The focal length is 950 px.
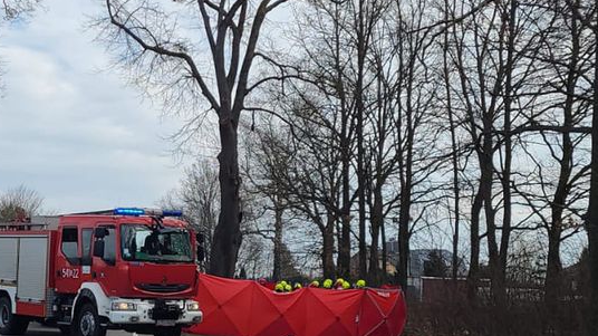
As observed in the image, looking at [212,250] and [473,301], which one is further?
[212,250]

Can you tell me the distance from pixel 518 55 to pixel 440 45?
15410 mm

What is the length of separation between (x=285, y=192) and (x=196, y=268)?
2097 centimetres

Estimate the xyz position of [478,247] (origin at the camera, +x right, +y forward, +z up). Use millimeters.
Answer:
(6424, 36236, -2938)

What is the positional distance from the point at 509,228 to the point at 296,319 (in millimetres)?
10681

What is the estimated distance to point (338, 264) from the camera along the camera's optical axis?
42108mm

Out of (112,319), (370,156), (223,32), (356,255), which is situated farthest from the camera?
(356,255)

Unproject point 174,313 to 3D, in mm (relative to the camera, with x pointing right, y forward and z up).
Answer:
(-2761, 20986, -3234)

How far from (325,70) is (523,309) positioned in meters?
15.4

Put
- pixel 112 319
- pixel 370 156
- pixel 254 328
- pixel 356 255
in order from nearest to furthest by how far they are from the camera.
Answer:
pixel 112 319, pixel 254 328, pixel 370 156, pixel 356 255

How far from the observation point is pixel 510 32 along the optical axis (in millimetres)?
28953

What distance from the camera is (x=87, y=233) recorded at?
21526 mm

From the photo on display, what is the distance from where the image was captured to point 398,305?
89.3 ft

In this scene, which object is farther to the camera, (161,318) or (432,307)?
(432,307)

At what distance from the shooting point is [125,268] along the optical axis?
808 inches

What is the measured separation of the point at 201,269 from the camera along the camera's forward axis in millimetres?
24085

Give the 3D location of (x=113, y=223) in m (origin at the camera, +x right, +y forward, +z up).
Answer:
(-4.14, 20.98, -1.24)

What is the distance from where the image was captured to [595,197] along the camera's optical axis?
54.5 ft

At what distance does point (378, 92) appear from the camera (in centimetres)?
3961

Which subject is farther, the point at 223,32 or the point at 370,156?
the point at 370,156

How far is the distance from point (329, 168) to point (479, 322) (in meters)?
19.1

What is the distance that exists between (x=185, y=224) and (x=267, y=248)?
193 ft

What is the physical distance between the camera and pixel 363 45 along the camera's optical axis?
3804cm
